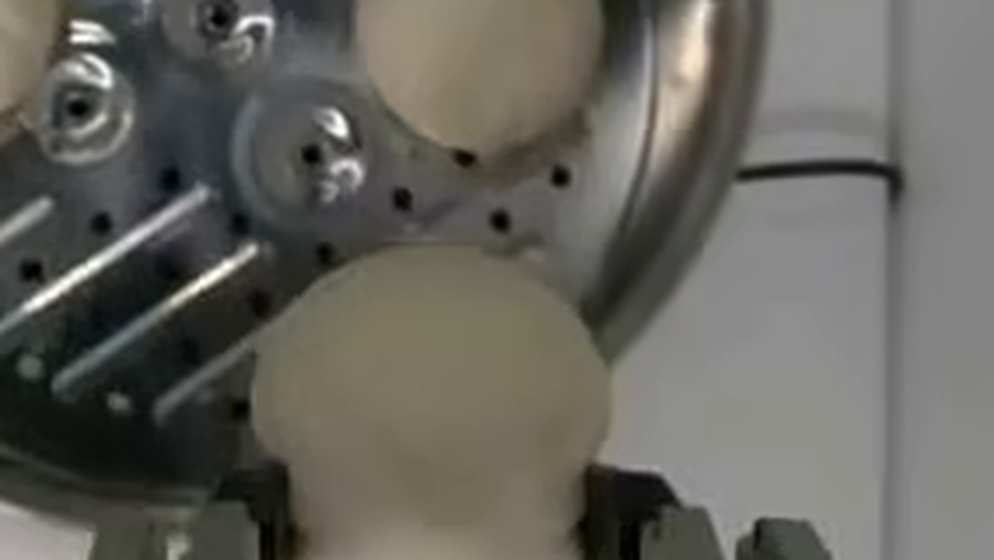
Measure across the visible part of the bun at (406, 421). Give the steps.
Physical span ≈ 7.2 cm
Edge pixels: (253, 421), (610, 421)
Apparent span = 610 - 253 = 357 px
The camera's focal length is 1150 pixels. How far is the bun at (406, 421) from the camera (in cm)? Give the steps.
Distance from the camera = focal length * physical span / apparent span = 1150 * 7.2 / 357 = 23.2 cm
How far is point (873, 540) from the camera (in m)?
0.502
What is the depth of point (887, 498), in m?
0.507
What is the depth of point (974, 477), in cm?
46.6
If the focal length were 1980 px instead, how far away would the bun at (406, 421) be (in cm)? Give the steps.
Distance from the camera = focal length * physical span / apparent span = 1980 * 7.2 / 357 = 39.9 cm
